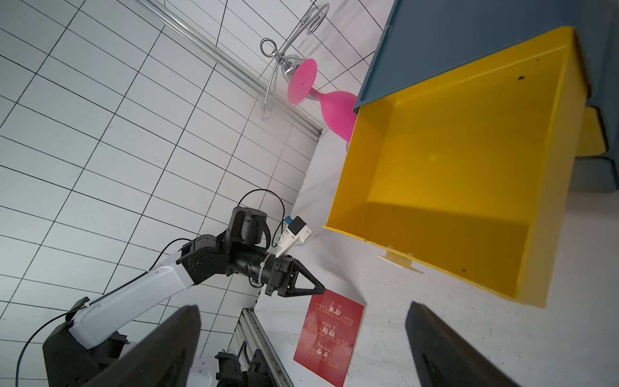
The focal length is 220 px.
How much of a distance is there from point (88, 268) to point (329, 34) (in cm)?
85.7

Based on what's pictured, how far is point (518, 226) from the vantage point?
0.554ft

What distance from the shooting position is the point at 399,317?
0.357 m

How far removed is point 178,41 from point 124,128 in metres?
0.314

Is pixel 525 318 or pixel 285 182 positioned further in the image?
pixel 285 182

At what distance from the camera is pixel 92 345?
1.153 ft

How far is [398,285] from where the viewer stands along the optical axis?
38.0cm

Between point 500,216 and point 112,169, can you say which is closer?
point 500,216

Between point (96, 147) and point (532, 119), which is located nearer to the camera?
point (532, 119)

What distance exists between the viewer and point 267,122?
33.38 inches

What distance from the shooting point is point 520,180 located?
0.176 meters

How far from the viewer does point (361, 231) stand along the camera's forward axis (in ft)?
0.985

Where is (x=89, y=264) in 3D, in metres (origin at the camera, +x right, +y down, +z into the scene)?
(-0.590, 0.184, 0.599)

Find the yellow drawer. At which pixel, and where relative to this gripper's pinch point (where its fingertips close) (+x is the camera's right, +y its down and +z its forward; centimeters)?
(452, 168), offset (15.4, -7.5, 12.8)

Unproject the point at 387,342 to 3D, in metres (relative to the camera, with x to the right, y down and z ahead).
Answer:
(0.140, 0.228, 0.356)

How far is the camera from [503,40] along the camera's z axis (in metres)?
0.162

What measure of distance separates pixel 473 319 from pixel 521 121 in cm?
23.4

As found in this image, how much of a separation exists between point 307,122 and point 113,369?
909 mm
